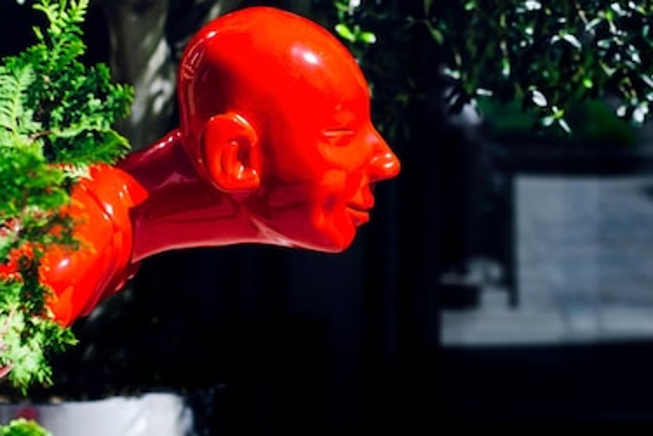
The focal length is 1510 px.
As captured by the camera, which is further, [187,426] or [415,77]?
[415,77]

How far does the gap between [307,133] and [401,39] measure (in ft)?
4.42

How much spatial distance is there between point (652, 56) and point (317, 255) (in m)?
3.09

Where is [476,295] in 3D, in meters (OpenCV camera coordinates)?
(0.77, 0.40, 7.75)

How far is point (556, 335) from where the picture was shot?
7997 mm

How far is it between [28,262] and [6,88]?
333 mm

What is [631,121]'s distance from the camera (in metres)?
4.41

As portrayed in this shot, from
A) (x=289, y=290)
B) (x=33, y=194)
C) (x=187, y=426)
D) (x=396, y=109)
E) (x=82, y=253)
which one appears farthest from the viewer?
(x=289, y=290)

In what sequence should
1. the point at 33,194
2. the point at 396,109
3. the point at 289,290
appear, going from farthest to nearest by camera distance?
the point at 289,290 > the point at 396,109 > the point at 33,194

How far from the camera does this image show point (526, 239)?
7962mm

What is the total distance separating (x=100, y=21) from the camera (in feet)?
18.8

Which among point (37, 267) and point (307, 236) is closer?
point (37, 267)

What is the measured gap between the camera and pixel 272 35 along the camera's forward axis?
3547 millimetres

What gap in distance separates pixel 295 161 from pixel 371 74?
152 cm

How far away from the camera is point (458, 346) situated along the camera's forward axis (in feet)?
25.4

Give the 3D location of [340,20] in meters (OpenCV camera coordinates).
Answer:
(0.04, -0.61, 4.63)

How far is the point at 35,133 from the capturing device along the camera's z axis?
115 inches

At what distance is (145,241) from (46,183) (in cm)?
103

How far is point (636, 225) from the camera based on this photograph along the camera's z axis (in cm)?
775

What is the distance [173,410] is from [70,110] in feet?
4.70

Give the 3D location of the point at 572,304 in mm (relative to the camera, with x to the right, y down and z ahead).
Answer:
(1323, 464, 8088)

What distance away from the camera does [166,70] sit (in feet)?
15.3

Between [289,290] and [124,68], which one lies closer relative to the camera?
[124,68]
